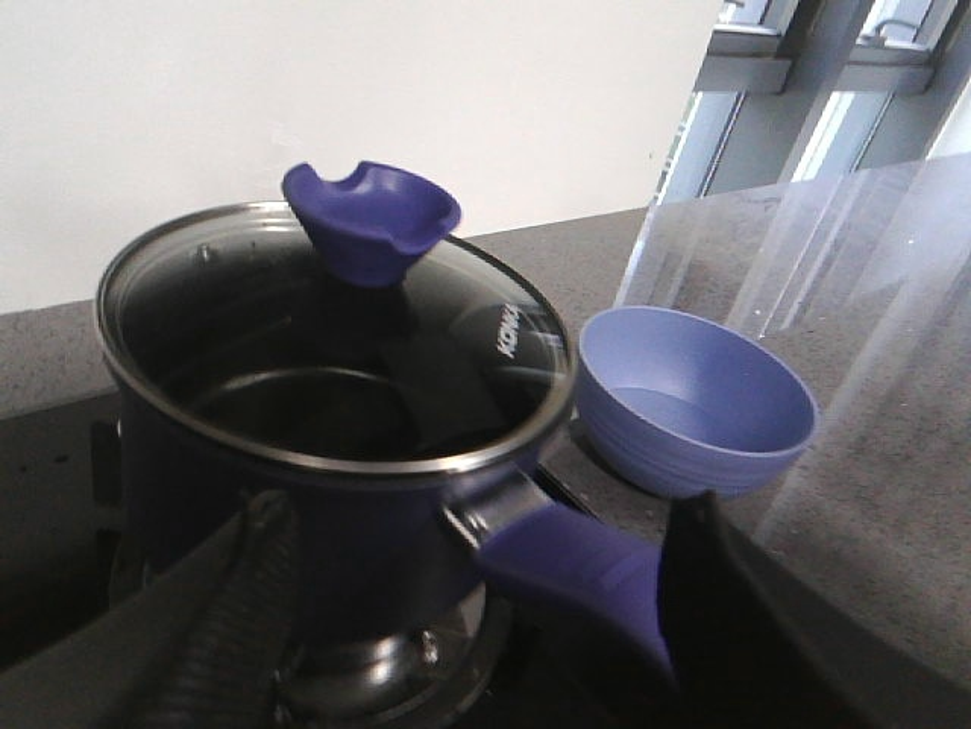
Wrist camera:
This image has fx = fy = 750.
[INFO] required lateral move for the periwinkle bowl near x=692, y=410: right
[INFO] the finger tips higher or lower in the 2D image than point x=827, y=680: higher
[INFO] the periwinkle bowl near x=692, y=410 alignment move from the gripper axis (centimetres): 14.7 right, then 15.7 down
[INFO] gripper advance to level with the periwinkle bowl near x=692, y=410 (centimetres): 36.4
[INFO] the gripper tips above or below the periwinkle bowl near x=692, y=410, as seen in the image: below
